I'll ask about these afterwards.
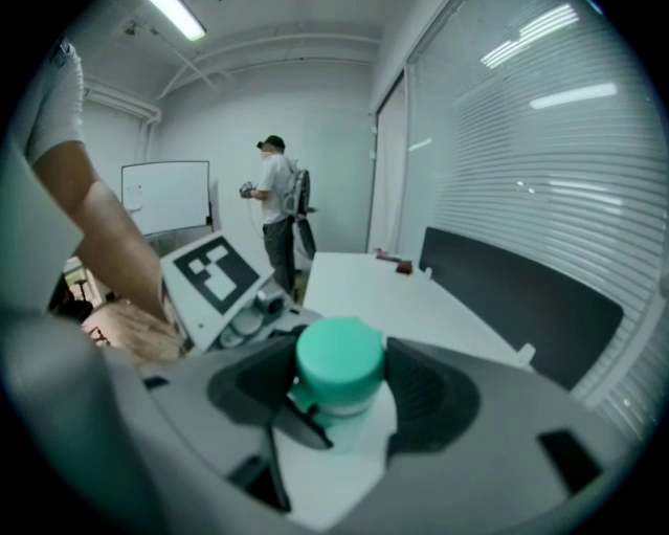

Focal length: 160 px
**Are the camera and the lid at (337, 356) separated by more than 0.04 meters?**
yes

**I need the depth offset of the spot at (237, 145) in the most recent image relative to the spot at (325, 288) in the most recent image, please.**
1.18 meters

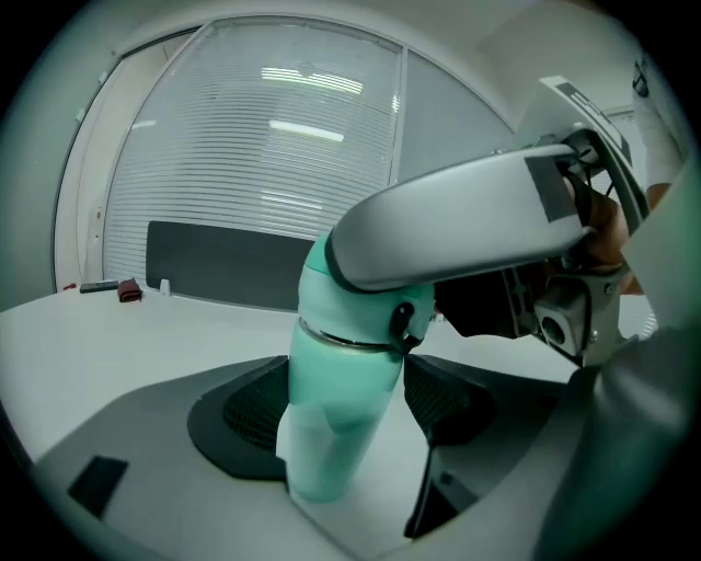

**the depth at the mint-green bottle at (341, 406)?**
0.07 meters

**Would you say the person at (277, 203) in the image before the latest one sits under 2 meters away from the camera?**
yes

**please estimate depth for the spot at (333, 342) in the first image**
0.09 meters

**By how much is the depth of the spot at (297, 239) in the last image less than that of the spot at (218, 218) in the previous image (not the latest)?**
1.68 meters

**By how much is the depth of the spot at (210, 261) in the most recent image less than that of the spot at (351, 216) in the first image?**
1.59 meters

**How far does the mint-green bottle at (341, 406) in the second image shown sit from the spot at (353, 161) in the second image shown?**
0.69 meters

